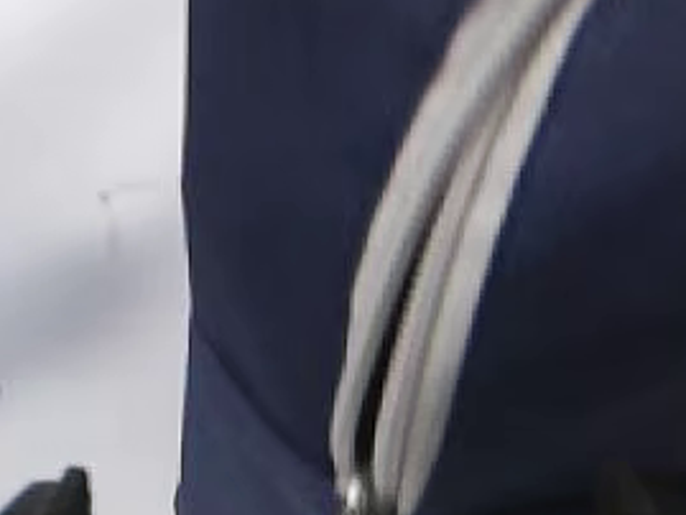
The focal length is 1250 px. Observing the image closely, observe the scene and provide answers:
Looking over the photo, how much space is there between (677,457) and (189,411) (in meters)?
0.089

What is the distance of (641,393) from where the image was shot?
0.154 metres

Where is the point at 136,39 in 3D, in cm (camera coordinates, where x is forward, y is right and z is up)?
(46.3, -7.6, 8.0)

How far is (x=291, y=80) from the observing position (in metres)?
0.160

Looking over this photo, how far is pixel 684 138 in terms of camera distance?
5.30 inches

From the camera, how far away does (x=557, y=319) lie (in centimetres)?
14.5

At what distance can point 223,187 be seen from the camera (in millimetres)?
176

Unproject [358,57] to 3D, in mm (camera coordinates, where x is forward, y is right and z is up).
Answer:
(151, 2, 24)

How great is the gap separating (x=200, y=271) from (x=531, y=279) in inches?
2.51

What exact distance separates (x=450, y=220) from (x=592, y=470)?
0.045m

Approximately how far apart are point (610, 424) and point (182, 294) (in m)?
0.213

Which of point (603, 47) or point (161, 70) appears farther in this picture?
point (161, 70)

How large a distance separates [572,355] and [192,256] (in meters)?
0.067

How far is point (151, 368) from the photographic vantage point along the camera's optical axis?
33.8cm

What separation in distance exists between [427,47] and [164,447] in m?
0.200

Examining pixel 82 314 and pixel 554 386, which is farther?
pixel 82 314

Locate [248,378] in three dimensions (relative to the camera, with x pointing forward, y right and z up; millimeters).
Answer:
(193, -15, -19)

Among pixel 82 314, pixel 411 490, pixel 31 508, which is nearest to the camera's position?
pixel 31 508

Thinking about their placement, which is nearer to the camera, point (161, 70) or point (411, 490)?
point (411, 490)

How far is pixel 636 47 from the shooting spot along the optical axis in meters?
0.135

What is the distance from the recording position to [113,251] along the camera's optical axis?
1.220 feet

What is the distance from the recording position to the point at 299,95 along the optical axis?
0.522ft

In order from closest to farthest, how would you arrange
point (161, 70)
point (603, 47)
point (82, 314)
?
point (603, 47)
point (82, 314)
point (161, 70)
